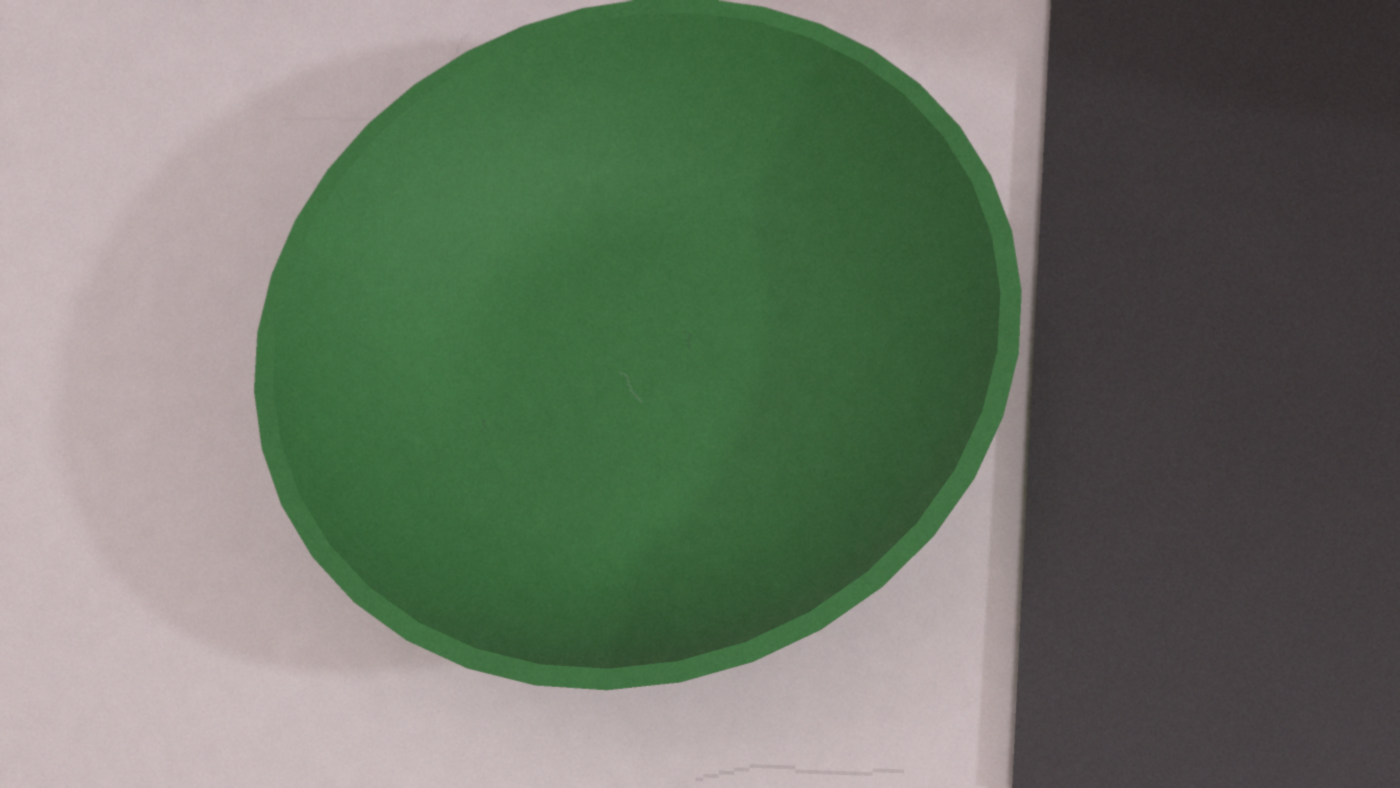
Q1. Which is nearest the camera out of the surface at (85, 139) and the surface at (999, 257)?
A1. the surface at (999, 257)

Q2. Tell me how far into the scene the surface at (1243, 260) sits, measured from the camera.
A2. 11.0 in

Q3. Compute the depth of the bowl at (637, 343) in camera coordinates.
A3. 11.4 in

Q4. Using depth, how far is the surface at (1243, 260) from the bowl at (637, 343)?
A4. 3.7 in

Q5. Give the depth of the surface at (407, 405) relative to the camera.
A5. 11.3 in

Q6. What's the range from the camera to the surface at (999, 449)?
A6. 10.9 in

